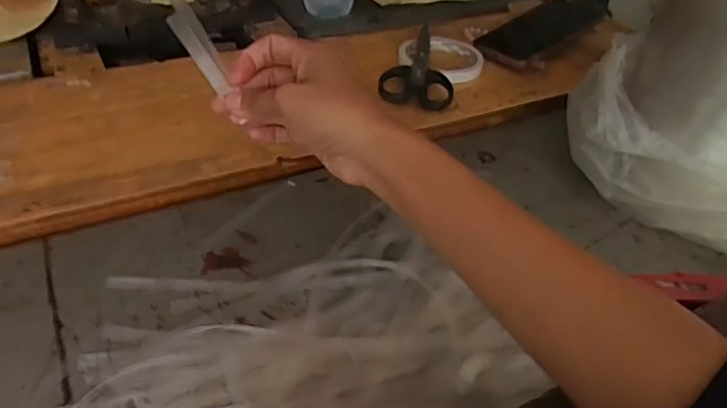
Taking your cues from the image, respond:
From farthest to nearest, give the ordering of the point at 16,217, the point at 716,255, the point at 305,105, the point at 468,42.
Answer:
1. the point at 468,42
2. the point at 716,255
3. the point at 16,217
4. the point at 305,105

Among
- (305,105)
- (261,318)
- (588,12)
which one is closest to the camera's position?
(305,105)

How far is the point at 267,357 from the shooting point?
313 millimetres

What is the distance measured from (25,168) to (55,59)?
18.9 centimetres

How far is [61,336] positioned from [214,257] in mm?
105

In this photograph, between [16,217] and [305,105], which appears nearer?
[305,105]

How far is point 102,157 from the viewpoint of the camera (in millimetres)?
441

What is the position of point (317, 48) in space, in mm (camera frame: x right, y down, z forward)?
(-28, -94, 327)

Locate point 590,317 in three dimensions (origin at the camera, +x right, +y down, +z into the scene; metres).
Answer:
(0.093, 0.047, 0.223)

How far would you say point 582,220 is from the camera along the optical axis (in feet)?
1.476

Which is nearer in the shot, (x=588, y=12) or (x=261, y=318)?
(x=261, y=318)

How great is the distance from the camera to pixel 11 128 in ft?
1.483

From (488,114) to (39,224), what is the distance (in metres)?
0.411

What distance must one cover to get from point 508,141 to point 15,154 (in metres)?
0.429

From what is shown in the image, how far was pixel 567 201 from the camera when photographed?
462mm

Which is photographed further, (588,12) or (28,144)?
(588,12)

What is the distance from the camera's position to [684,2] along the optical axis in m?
0.400

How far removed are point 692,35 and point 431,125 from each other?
224 millimetres

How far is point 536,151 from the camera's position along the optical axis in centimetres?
51.1

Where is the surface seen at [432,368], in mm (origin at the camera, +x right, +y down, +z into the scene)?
(40, 96, 315)

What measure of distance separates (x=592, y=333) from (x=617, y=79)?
0.944 feet

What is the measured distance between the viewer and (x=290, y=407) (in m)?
0.285

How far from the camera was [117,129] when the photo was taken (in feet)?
1.537
